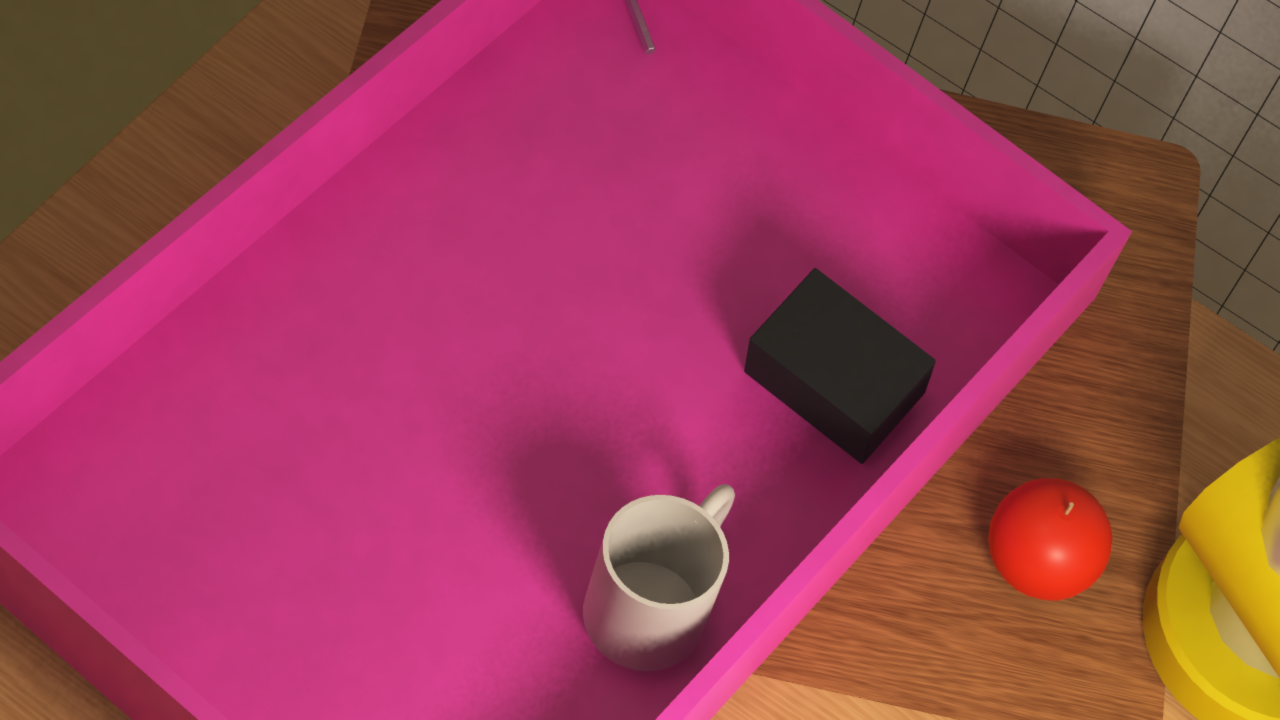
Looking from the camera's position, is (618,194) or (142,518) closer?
(142,518)

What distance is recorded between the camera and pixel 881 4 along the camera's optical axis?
2.026m

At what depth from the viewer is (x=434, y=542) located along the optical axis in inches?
59.03

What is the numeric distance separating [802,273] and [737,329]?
0.197 feet

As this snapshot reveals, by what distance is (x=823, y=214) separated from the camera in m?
1.657

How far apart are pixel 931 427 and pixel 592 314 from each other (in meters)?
0.221

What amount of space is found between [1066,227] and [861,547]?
0.809 ft

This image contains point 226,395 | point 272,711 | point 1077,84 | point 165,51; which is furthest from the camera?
point 165,51

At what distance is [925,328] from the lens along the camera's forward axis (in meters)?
1.625

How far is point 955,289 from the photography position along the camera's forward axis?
5.390ft

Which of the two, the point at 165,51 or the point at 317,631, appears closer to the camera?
the point at 317,631

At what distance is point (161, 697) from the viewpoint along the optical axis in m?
1.363

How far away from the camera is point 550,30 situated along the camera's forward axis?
1.698 m

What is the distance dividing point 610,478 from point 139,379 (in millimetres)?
274

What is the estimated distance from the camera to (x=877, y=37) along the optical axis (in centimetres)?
205.4

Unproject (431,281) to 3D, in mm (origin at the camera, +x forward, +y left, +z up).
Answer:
(1588, 123, 46)

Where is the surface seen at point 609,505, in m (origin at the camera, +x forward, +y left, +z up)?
(1.528, 0.017, -0.083)

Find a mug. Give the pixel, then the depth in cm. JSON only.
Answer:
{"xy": [658, 569], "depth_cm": 150.8}
